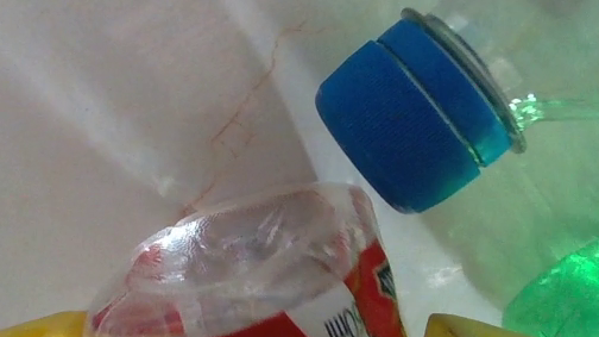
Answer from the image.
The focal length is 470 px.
Is the blue cap at (405, 112) small enough across to fit a 5 centimeters opening? yes
Measure the blue cap at (405, 112) to the green bottle at (580, 305), straight line. 7.8 centimeters
I need to know which of the green bottle at (580, 305) and the blue cap at (405, 112) is farther from the camera. the green bottle
